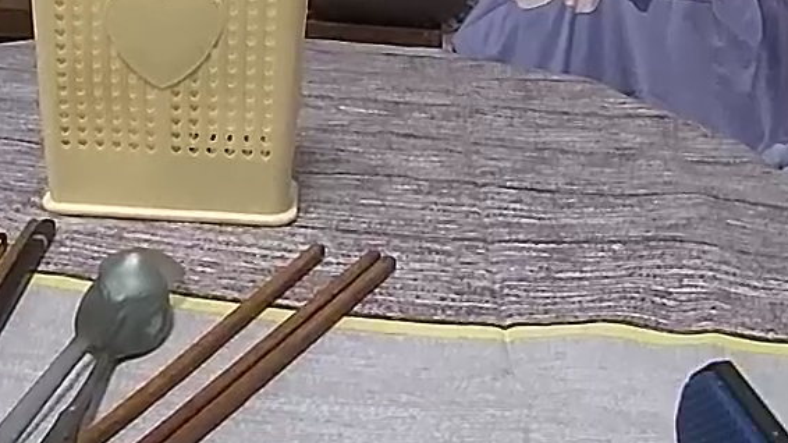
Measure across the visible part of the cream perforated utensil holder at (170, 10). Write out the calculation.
Actual size: about 13.2 cm
Opposite edges: (38, 54), (301, 66)
Size in pixels = sqrt((301 - 38)^2 + (66 - 54)^2) = 263 px
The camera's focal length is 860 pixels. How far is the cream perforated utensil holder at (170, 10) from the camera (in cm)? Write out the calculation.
Distance = focal length * actual size / size in pixels = 860 * 13.2 / 263 = 43.2 cm
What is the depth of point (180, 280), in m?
0.360
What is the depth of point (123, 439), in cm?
26.3
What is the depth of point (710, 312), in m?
0.354
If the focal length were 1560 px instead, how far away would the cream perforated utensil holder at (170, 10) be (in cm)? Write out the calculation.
Distance = focal length * actual size / size in pixels = 1560 * 13.2 / 263 = 78.3 cm
